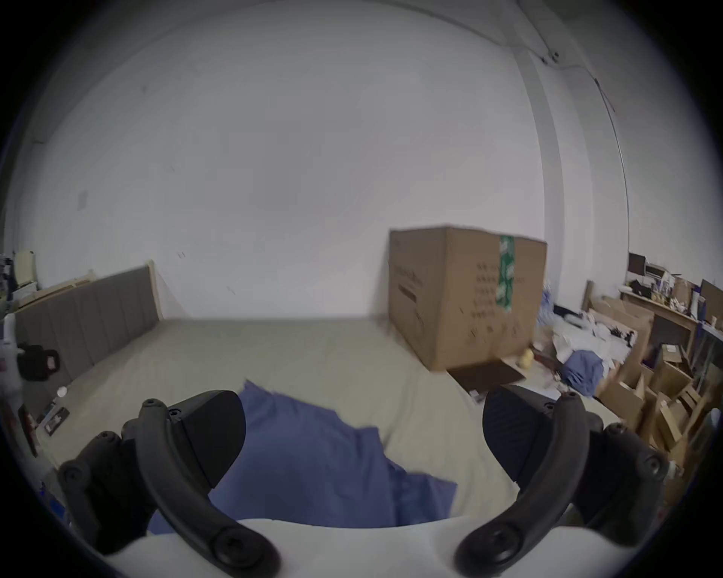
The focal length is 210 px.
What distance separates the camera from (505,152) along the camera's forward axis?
44.31 inches

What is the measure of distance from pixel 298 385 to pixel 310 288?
25.37 inches

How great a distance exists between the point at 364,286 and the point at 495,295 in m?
0.72

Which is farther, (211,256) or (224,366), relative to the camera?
(211,256)

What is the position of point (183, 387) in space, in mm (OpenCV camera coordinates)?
(-580, 318, 494)

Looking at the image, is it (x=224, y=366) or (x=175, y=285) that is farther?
(x=175, y=285)

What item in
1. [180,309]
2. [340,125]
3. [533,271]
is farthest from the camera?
[180,309]

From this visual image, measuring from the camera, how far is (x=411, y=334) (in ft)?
2.94

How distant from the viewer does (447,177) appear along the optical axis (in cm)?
112.5

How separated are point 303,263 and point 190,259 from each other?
71.3cm

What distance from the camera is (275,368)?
686 millimetres

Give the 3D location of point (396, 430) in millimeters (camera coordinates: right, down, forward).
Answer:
(86, 344, 449)

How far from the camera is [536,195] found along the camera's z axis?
1.26m

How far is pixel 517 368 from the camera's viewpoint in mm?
665

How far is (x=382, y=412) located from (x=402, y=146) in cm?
128.3

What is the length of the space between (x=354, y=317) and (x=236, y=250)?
0.78 metres

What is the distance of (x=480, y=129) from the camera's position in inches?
41.70

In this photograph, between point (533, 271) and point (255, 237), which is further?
point (255, 237)

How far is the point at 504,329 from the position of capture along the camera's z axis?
71.2 cm

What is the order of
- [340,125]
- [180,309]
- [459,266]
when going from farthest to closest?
1. [180,309]
2. [340,125]
3. [459,266]

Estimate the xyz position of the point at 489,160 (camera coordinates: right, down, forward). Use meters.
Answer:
(0.885, -0.891, 1.127)

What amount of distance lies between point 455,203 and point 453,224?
0.13 meters

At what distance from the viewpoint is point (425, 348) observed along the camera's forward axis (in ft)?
2.49
